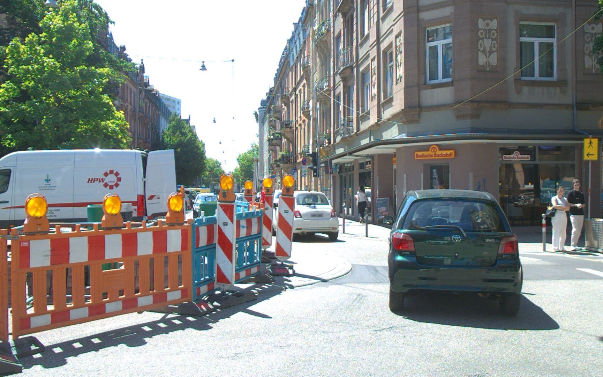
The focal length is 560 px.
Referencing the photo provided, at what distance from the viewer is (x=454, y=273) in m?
6.56

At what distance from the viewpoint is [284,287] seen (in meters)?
8.57

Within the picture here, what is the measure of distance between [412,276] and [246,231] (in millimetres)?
2335

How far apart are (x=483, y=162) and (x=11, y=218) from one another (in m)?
14.8

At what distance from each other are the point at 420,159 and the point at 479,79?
3.39 meters

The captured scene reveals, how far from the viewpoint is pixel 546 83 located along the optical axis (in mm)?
19623

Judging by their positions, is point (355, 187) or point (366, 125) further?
point (355, 187)

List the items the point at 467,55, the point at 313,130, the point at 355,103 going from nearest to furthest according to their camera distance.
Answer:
the point at 467,55
the point at 355,103
the point at 313,130

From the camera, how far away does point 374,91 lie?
1122 inches

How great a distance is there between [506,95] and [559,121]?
2.17 metres

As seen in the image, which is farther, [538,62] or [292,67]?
[292,67]

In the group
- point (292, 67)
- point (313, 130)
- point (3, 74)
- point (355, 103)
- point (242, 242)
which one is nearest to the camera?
point (242, 242)

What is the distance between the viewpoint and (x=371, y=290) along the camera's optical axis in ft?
28.0

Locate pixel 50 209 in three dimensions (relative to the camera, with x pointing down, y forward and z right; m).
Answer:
(0.57, 15.80, -6.98)

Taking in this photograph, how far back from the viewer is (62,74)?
914 inches

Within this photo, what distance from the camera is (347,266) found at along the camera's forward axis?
10.7 meters

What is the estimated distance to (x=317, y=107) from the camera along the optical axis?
152 feet

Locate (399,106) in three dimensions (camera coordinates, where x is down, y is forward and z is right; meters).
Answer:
(-3.22, 23.16, 4.05)

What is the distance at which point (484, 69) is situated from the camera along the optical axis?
19.3 metres

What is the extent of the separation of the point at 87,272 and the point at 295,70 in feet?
195

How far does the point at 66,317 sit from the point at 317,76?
4205 cm

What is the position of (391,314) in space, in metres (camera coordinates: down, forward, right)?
(1.46, 6.85, 1.10)
